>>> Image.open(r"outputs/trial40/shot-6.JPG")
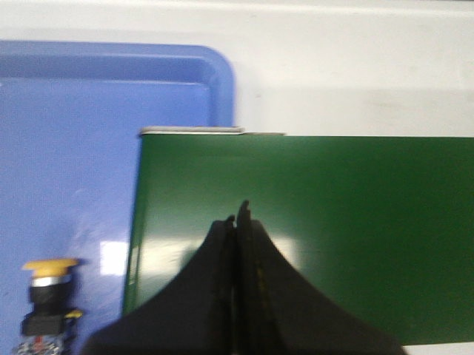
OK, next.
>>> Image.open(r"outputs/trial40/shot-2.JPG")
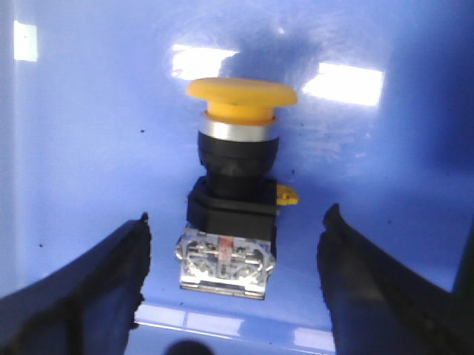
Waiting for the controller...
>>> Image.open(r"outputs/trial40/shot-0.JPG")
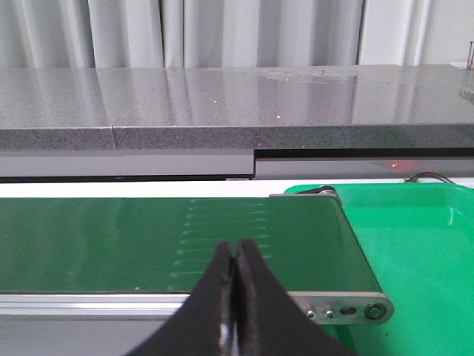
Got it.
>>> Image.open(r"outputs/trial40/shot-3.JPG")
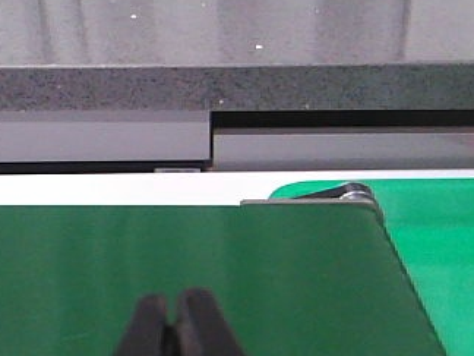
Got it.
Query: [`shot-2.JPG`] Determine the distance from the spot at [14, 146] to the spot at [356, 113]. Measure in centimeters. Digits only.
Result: 14.7
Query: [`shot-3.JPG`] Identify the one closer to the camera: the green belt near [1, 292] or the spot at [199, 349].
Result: spot at [199, 349]
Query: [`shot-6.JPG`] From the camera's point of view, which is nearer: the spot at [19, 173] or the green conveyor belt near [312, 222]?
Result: green conveyor belt near [312, 222]
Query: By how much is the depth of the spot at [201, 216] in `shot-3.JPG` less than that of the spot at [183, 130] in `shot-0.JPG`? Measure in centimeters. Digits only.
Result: 17.1
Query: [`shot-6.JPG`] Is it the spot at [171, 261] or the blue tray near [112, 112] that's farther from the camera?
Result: blue tray near [112, 112]
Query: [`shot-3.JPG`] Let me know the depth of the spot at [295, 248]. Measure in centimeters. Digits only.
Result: 37.5
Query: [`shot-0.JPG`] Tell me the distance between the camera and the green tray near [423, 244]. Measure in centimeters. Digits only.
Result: 43.9
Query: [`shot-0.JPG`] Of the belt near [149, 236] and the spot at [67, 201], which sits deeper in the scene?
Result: spot at [67, 201]
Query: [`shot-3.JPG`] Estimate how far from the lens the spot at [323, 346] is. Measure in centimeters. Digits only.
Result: 30.5
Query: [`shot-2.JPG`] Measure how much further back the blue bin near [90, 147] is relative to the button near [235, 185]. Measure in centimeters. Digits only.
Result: 3.2
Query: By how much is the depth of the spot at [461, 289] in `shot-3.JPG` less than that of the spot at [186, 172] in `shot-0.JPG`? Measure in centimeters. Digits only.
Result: 14.6
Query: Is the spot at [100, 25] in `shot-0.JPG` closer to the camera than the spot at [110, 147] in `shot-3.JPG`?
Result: no
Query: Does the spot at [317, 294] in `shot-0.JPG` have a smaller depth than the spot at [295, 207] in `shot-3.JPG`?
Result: yes
